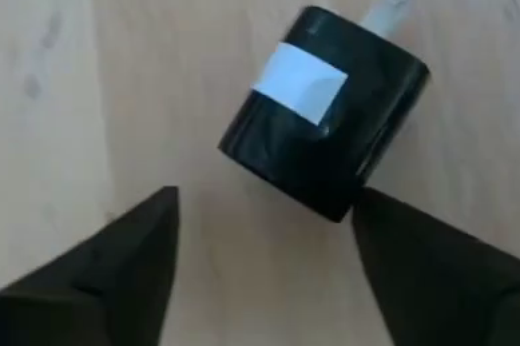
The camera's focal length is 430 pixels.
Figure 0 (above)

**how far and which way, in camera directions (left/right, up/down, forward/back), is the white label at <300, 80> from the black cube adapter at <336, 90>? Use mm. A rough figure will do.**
Left 7 mm / up 2 mm / forward 2 mm.

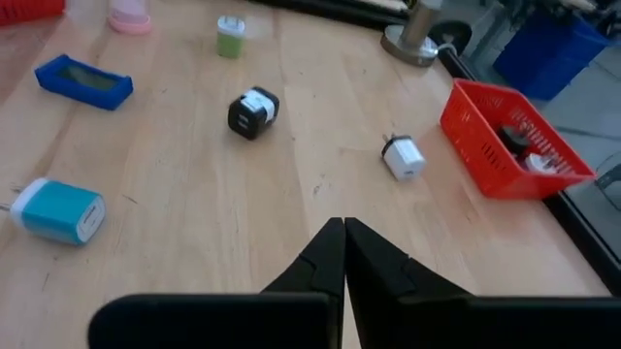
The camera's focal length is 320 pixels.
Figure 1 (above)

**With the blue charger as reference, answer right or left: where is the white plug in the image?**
Right.

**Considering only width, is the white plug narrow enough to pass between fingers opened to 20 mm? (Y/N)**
N.

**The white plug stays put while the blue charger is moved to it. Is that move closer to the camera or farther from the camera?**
Farther.

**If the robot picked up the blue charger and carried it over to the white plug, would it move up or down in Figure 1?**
Up.

